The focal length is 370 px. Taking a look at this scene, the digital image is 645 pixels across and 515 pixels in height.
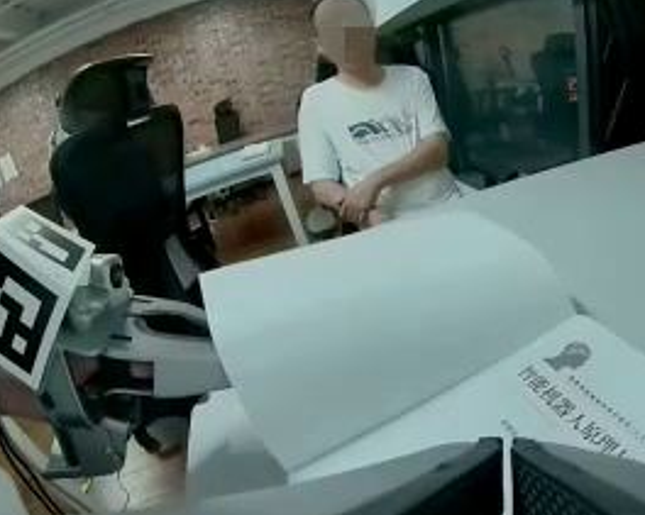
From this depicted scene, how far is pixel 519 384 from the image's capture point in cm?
22.9

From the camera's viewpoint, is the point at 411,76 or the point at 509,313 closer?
the point at 509,313

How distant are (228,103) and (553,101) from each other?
3.736m

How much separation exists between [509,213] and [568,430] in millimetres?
408

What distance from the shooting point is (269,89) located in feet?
14.456

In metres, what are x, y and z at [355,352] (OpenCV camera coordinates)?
(0.021, 0.068, 0.267)

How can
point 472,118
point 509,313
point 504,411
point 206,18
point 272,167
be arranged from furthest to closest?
point 206,18 > point 472,118 > point 272,167 > point 509,313 > point 504,411

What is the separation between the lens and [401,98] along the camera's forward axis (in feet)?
3.382

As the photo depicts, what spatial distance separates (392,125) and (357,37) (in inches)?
10.34

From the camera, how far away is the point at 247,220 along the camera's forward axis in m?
4.083

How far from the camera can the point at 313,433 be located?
0.252m

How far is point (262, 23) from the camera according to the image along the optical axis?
13.511 feet

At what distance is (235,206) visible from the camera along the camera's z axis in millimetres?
4418

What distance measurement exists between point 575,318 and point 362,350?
0.181 m

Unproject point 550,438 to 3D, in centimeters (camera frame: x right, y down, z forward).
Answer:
(12.9, 11.5, 18.1)

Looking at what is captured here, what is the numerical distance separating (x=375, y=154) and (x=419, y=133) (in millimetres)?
144

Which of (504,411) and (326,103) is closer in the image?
(504,411)

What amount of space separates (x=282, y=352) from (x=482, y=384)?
14.5 centimetres

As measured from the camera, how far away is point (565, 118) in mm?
1344

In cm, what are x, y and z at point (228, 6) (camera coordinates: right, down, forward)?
(-126.1, -271.9, 403.1)

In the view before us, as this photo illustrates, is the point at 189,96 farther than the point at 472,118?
Yes

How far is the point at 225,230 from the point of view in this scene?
4022mm

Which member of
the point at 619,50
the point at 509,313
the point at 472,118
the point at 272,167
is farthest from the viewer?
the point at 472,118
